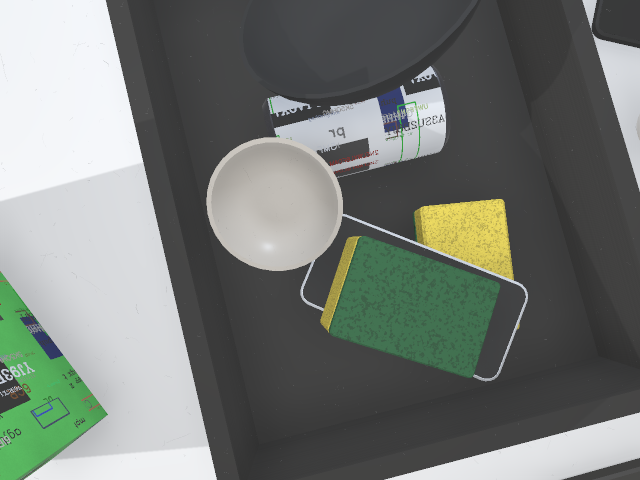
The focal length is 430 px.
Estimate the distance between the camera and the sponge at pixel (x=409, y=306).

Looks like 25.7 centimeters.

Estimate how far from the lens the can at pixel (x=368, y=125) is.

Somewhere near 28.3 centimeters.

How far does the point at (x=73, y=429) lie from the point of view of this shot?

It's about 29.5 centimeters away.

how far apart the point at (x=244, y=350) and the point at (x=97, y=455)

My estimate is 14.0 centimeters.

